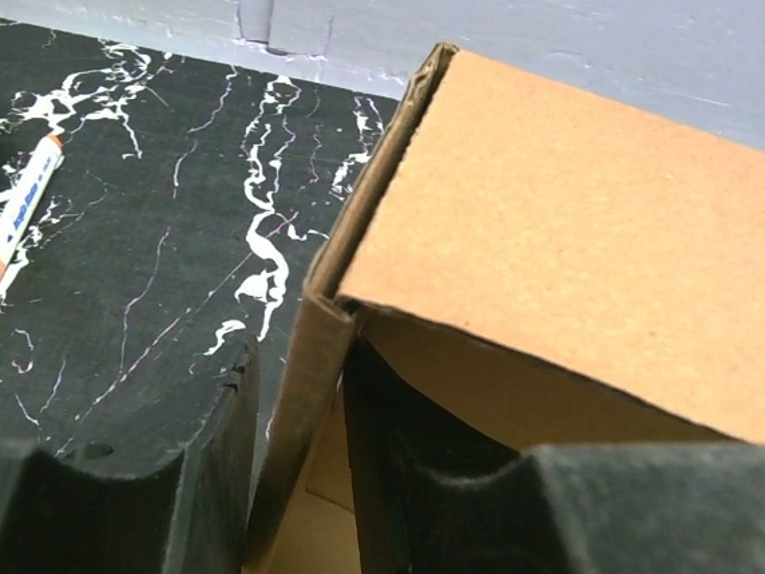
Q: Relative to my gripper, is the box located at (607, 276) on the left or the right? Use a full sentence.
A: The box located at (607, 276) is positioned to the gripper's right.
